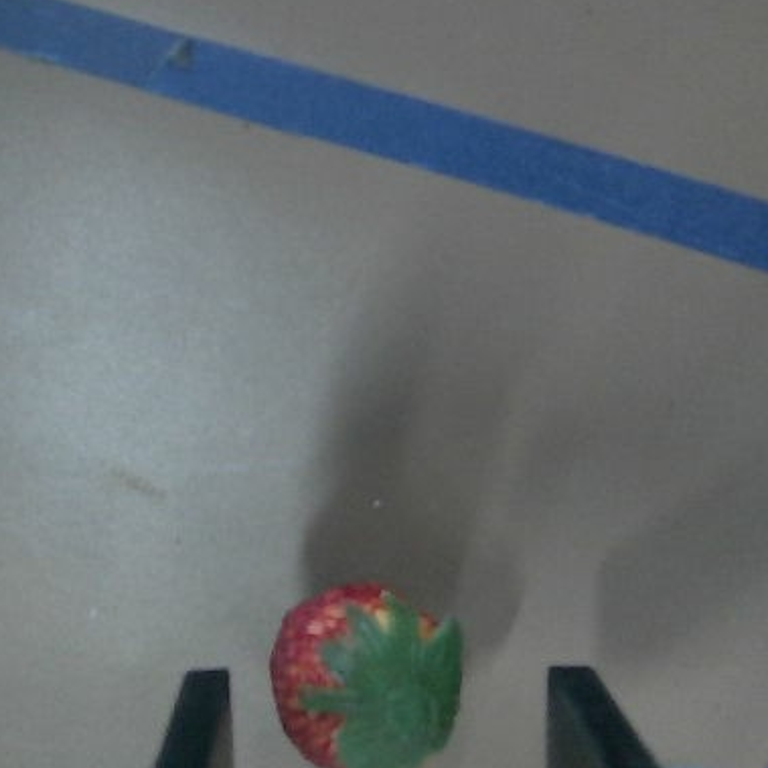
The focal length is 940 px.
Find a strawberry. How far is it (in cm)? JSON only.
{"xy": [365, 671], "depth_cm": 14.5}
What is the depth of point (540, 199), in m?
0.144
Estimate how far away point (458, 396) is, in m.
0.156
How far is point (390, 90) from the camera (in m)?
0.143
